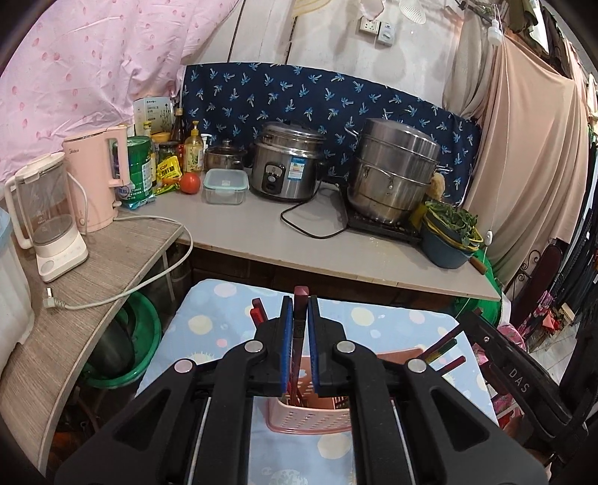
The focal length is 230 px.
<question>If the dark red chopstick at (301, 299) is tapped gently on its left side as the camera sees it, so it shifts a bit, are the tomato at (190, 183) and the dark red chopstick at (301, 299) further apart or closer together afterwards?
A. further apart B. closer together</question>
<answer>A.</answer>
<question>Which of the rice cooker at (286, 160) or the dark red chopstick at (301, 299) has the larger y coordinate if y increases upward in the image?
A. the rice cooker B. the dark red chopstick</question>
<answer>A.</answer>
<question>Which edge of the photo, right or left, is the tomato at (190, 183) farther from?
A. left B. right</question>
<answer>B.</answer>
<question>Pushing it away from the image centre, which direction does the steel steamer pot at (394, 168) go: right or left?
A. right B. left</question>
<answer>A.</answer>
